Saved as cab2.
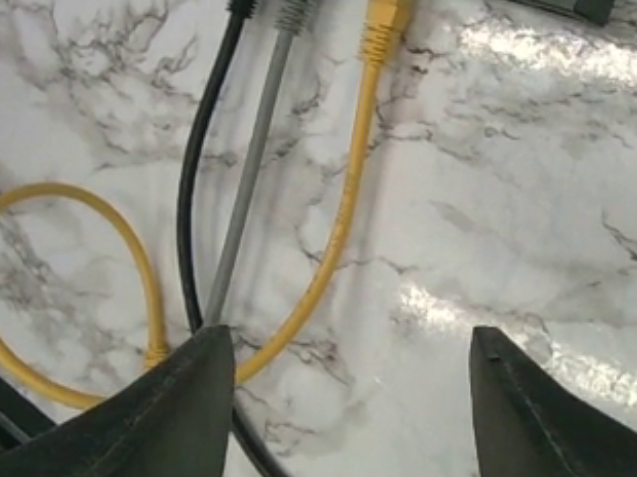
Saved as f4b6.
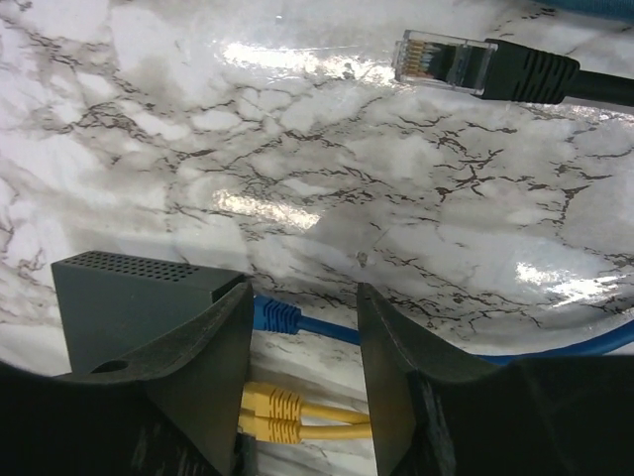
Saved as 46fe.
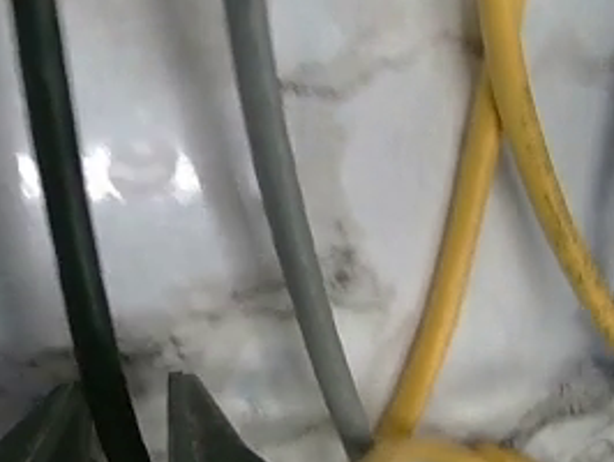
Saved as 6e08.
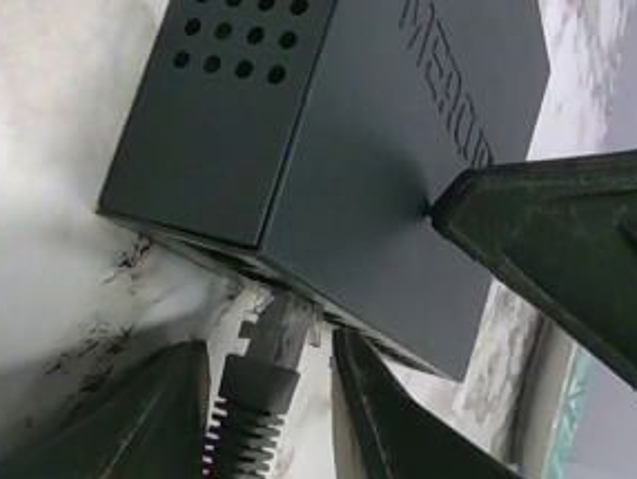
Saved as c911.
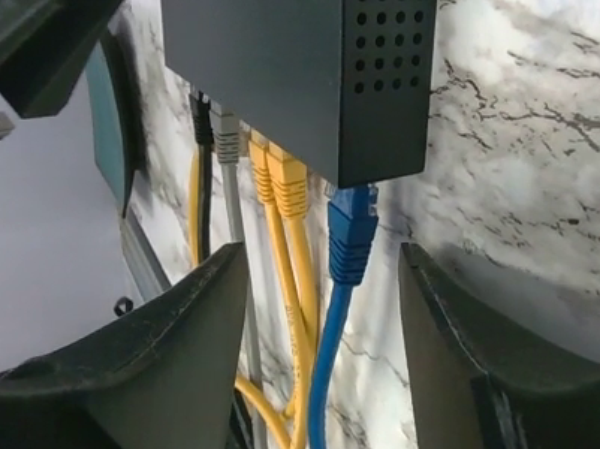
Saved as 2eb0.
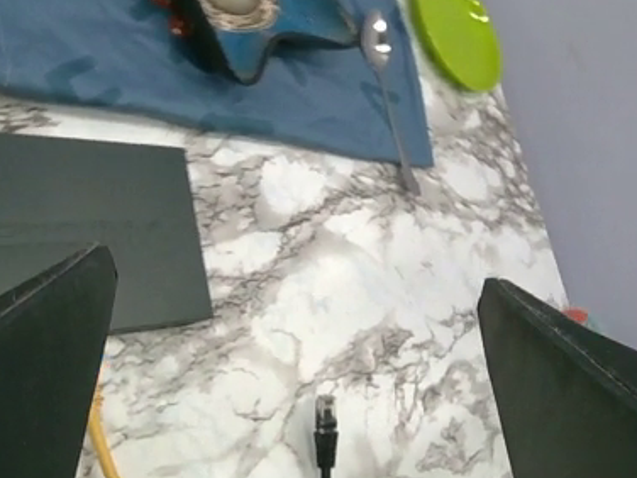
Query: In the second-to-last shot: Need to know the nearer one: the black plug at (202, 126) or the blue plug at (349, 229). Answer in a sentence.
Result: It's the blue plug.
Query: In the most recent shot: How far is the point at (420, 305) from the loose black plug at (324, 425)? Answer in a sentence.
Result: It's about 0.165 meters.
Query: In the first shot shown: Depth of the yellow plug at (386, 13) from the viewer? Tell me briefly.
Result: Somewhere near 0.275 meters.
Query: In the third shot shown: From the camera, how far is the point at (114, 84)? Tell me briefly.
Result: About 0.134 meters.
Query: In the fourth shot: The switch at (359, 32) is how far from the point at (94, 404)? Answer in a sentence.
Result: That's roughly 0.067 meters.
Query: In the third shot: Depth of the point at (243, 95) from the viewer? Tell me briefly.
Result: 0.137 meters or so.
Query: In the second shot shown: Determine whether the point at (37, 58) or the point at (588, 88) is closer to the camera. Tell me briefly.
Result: Looks like the point at (588, 88).
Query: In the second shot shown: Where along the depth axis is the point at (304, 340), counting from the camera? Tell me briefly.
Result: Somewhere near 0.188 meters.
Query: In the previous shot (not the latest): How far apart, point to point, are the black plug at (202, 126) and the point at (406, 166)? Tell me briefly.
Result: roughly 0.142 meters
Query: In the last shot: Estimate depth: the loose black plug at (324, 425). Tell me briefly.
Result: Approximately 0.412 meters.
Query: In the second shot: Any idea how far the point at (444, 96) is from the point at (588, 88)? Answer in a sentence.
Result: I'd say 0.046 meters.
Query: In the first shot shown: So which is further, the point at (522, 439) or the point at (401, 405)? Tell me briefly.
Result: the point at (401, 405)
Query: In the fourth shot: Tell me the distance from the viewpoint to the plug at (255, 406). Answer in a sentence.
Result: I'd estimate 0.143 meters.
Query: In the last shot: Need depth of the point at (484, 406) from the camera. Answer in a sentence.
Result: I'd estimate 0.571 meters.
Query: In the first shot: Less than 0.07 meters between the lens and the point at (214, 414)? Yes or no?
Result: No
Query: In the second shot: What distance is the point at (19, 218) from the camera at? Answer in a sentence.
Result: It's roughly 0.232 meters from the lens.
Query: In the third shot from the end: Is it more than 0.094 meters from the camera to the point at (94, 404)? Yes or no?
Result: Yes
